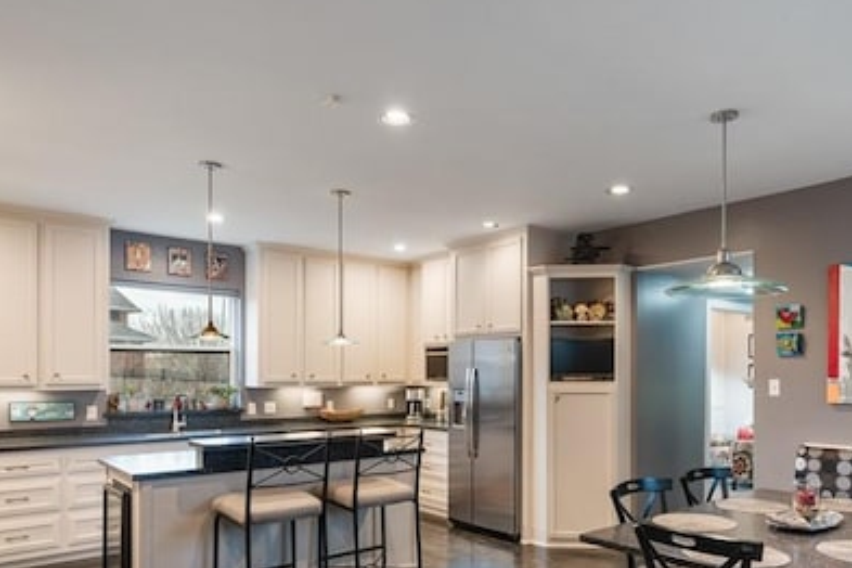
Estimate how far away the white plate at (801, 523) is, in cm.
297.1
